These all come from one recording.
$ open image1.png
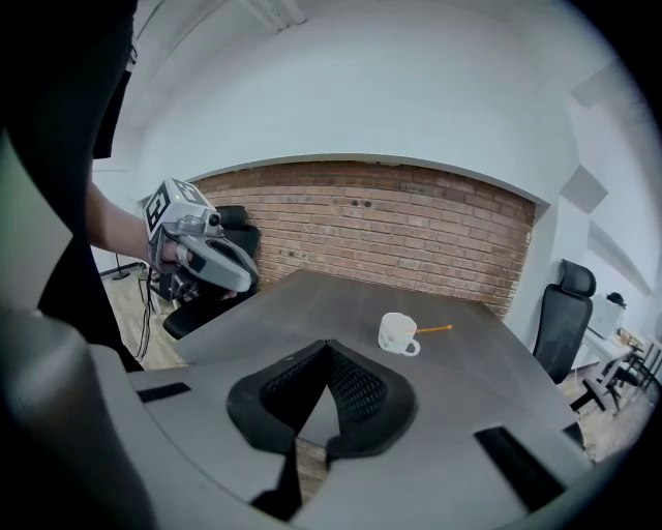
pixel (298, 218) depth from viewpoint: 95.9 cm.
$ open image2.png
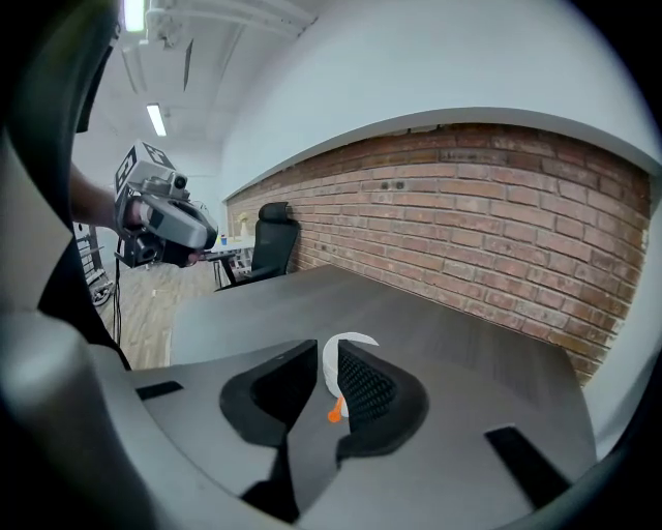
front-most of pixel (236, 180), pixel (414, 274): Pixel (414, 274).
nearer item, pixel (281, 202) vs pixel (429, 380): Pixel (429, 380).
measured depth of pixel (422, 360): 29.7 cm.
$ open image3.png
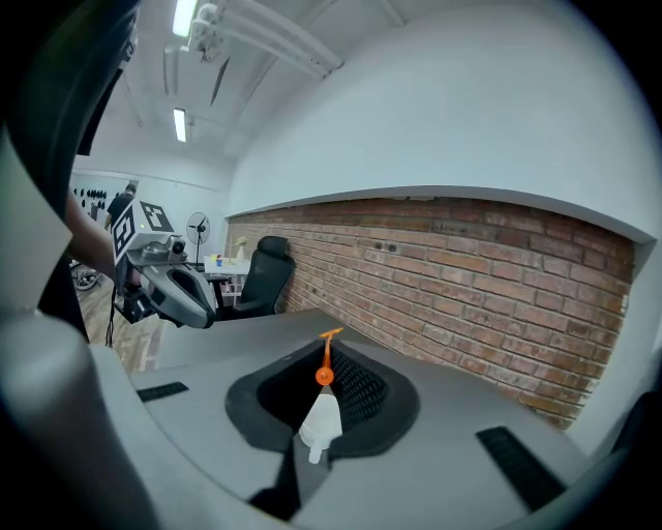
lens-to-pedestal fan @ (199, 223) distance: 323.4 cm.
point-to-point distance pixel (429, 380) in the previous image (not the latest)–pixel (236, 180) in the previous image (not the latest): 278.6 cm.
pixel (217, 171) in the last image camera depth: 325.0 cm.
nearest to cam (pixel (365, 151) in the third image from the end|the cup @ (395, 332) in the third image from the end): The cup @ (395, 332) in the third image from the end.
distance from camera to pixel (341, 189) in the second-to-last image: 80.9 cm.
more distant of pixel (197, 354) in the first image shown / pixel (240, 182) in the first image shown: Pixel (240, 182) in the first image shown.
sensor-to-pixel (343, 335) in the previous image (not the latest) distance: 27.3 cm.
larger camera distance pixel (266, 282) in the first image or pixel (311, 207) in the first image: Pixel (266, 282) in the first image.
